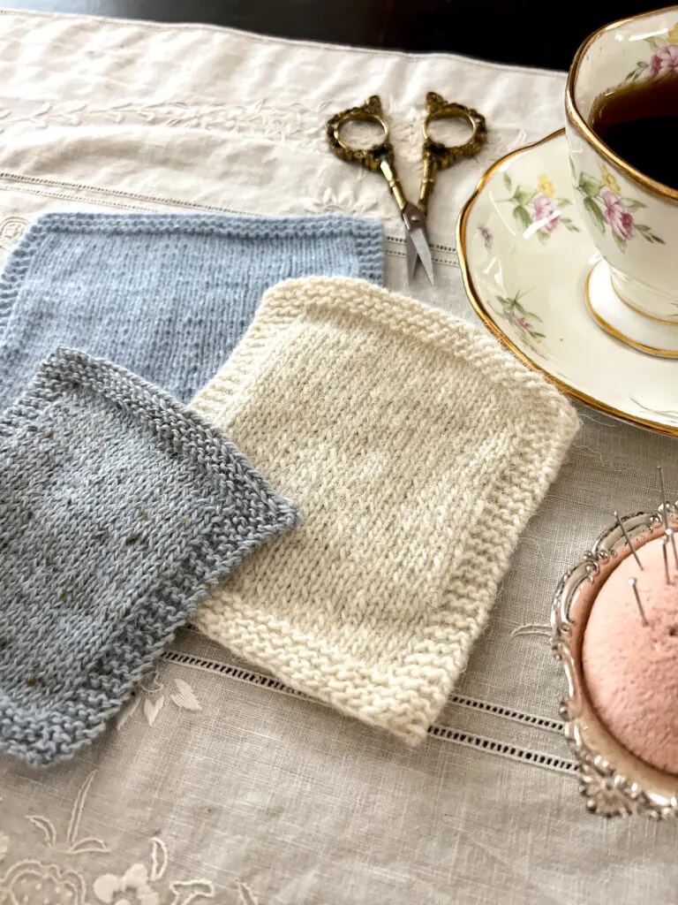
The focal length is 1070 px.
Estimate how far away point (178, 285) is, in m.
0.359
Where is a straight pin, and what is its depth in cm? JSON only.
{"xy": [629, 540], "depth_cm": 26.1}
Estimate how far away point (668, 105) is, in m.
0.307
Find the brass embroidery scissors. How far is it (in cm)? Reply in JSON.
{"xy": [428, 158], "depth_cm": 38.4}
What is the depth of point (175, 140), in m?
0.399
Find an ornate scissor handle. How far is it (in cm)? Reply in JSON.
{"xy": [441, 150], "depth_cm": 38.7}
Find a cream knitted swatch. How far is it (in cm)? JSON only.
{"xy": [377, 491], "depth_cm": 29.9}
